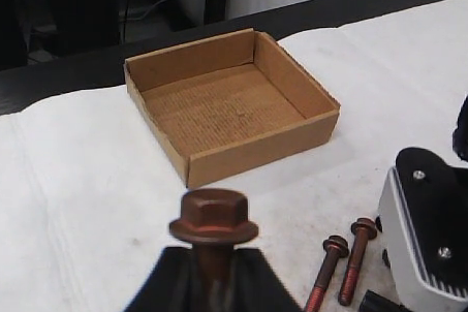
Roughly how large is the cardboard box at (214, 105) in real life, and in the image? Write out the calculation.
Real size ≈ 16.8 cm
Endpoints: (148, 128), (309, 74)
Size in the image = sqrt((309 - 148)^2 + (128 - 74)^2) = 170 px
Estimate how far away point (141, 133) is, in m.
0.485
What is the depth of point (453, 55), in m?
0.606
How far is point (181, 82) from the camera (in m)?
0.544
